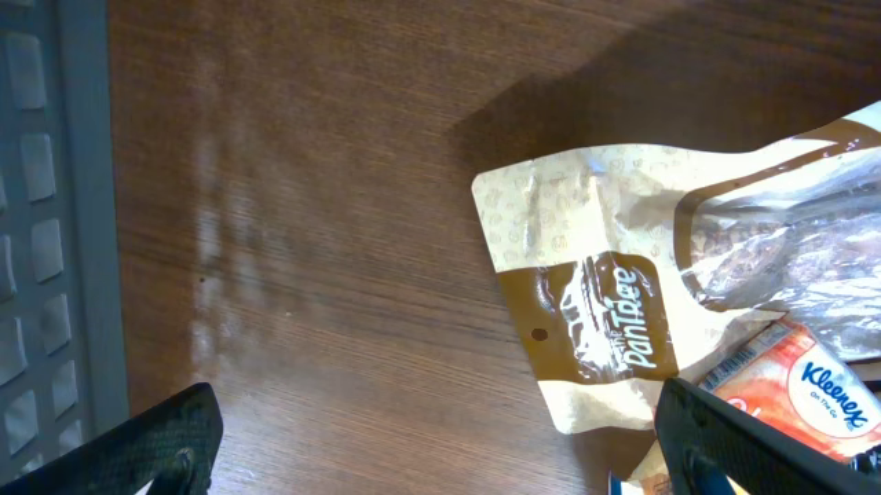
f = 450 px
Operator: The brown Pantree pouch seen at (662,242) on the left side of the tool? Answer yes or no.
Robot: No
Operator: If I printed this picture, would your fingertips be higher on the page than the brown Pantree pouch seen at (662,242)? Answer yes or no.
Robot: No
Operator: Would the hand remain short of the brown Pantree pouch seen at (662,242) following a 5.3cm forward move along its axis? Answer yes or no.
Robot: Yes
